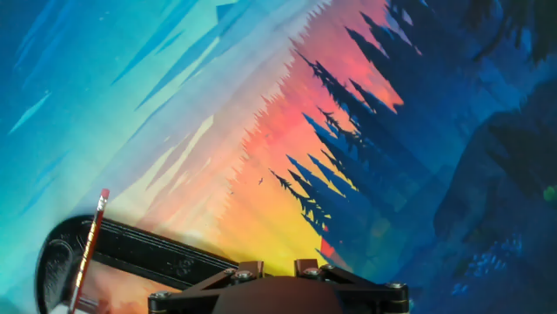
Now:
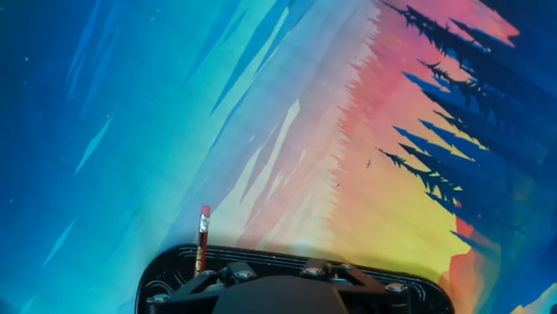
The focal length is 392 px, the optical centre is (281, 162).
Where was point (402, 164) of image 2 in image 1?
[288, 187]
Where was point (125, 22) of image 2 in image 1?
[76, 15]
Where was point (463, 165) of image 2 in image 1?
[336, 198]
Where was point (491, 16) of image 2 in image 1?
[383, 83]
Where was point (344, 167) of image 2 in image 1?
[240, 179]
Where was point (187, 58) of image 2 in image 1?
[124, 59]
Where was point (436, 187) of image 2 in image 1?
[311, 211]
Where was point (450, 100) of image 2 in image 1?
[336, 144]
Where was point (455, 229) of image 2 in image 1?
[319, 248]
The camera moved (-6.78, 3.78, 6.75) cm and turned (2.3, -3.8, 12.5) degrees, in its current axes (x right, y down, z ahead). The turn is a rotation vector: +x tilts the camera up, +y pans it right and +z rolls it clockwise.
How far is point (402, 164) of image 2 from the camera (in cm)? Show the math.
Same point in image 1: (288, 187)
Lens distortion: small
Without the rotation = (288, 187) rotated by (-2.3, 3.8, -12.5) degrees = (321, 198)
Disparity in x = 321 - 402 = -81 px
Pixels from centre = 321 - 281 = 40 px
Depth = (focal length · move right - pixels from centre · move ahead) / disparity = (392 · (-6.78) - 40 · 6.75) / (-81) = (-2657.76 - 270) / (-81) = -2927.76 / (-81) = 36.1 cm
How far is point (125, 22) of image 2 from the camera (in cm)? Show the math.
Same point in image 1: (76, 15)
Lens distortion: small
Without the rotation = (76, 15) rotated by (-2.3, 3.8, -12.5) degrees = (86, 80)
Disparity in y = 80 - 22 = 58 px
Pixels from centre = 80 - 162 = -82 px
Depth = (focal length · move down - pixels from centre · move ahead) / disparity = (392 · 3.78 - (-82) · 6.75) / 58 = (1481.76 - (-553.5)) / 58 = 2035.26 / 58 = 35.1 cm
